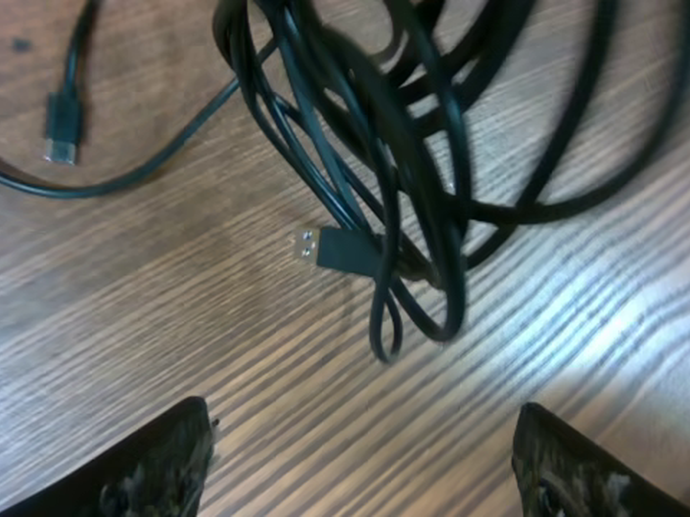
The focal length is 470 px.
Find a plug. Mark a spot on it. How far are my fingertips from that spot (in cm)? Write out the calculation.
Where the fingertips would meet: at (364, 424), depth ≈ 9.5 cm
Plug: at (62, 115), depth ≈ 16.0 cm
Forward = object depth - fingertip depth = 16.0 - 9.5 = 6.5 cm
Right of the fingertips ≈ -10.5 cm
Down from the fingertips ≈ -8.4 cm
Straight-line distance = sqrt(forward^2 + right^2 + down^2) = sqrt(6.5^2 + (-10.5)^2 + (-8.4)^2) = 14.9 cm
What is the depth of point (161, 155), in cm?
17.2
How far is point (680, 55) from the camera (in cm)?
27.4
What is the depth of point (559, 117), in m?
0.239
